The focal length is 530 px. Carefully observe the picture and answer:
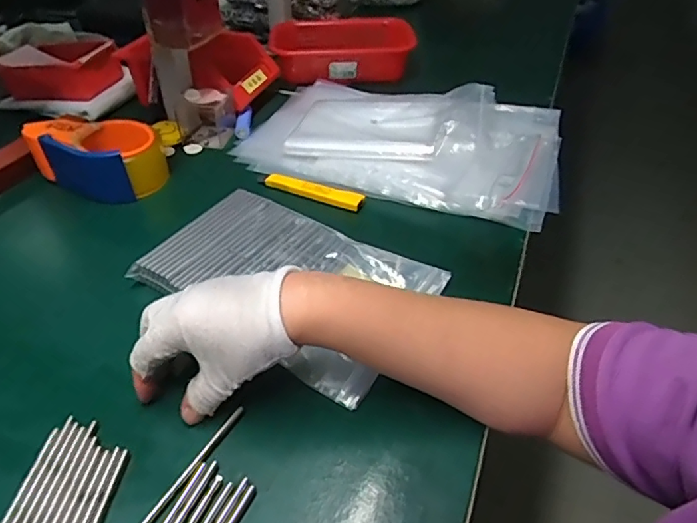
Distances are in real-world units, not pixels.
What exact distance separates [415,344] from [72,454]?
0.235 m

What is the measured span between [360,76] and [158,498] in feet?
2.127

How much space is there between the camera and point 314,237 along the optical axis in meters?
0.493

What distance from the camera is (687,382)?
27.7 cm

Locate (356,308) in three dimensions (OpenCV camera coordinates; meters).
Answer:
(0.005, 0.029, 0.331)

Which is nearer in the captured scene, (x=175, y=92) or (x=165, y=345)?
(x=165, y=345)

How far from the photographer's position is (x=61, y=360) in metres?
0.407

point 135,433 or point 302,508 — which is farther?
point 135,433

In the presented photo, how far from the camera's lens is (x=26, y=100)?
0.719 meters

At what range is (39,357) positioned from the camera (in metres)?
0.408

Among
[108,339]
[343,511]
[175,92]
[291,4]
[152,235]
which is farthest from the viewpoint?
[291,4]

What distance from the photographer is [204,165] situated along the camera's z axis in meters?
0.628

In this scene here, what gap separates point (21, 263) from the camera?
0.494 metres

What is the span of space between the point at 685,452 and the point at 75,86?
760 mm

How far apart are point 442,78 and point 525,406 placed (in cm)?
127.9

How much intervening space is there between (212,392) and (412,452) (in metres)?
0.137

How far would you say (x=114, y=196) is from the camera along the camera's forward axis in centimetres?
56.8

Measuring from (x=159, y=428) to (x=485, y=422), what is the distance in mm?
224

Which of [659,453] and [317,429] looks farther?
[317,429]

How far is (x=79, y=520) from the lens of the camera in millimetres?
314

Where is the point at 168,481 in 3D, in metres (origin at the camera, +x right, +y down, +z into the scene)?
(-0.115, 0.141, 0.335)

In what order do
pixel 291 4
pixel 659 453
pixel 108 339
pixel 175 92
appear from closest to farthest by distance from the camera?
pixel 659 453
pixel 108 339
pixel 175 92
pixel 291 4

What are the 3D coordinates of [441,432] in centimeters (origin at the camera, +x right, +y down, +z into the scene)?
(6.3, 11.4, 35.7)
